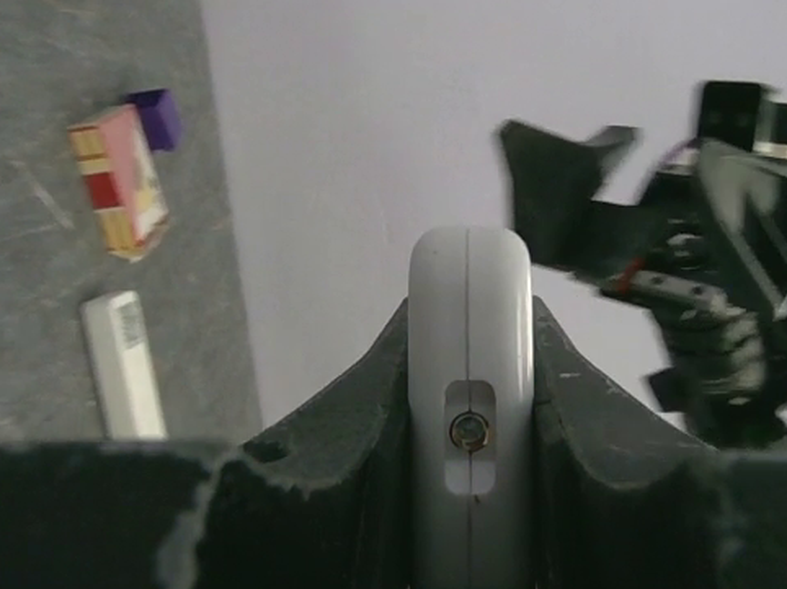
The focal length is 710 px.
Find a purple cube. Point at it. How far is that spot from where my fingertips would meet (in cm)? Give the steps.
Where the fingertips would meet: pixel (473, 309), depth ≈ 14.9 cm
Purple cube: pixel (157, 108), depth ≈ 54.1 cm
Ahead = object depth - fingertip depth = 54.1 - 14.9 = 39.2 cm
Right of the fingertips ≈ -24.8 cm
Down from the fingertips ≈ -10.5 cm
Distance = √(ahead² + right² + down²) = √(39.2² + (-24.8)² + (-10.5)²) = 47.6 cm
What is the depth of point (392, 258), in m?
0.836
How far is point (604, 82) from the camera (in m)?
0.857
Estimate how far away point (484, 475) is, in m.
0.086
